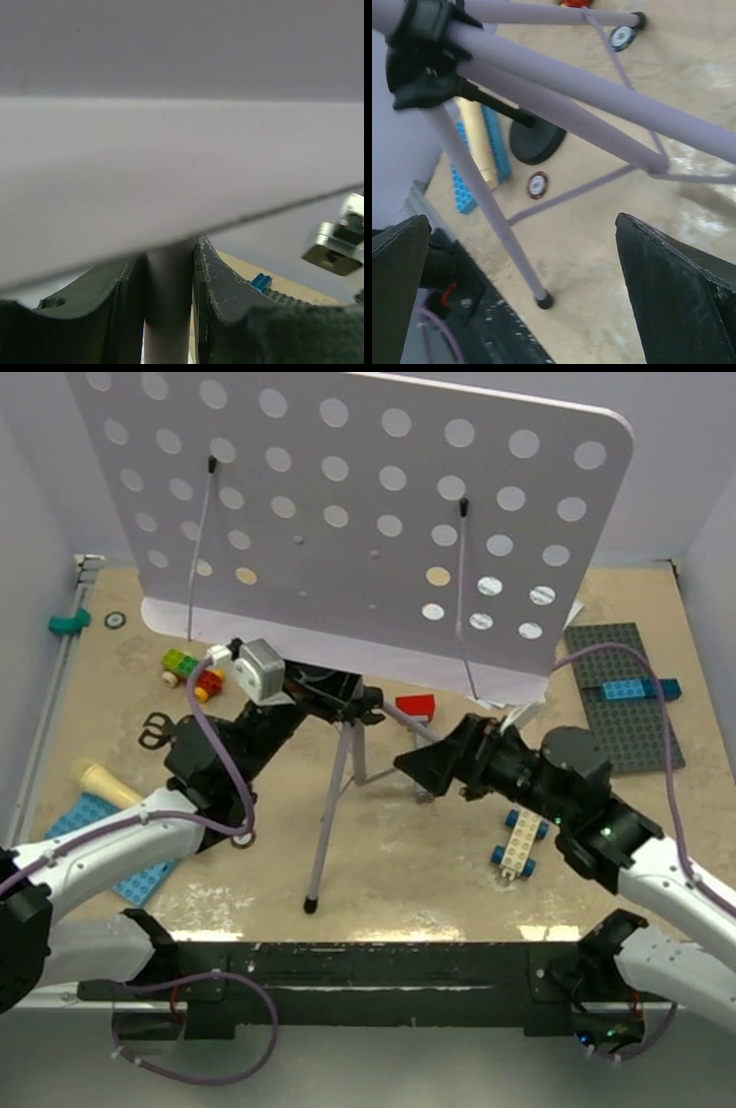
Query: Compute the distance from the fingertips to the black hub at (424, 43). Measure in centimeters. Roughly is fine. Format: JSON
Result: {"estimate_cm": 10}
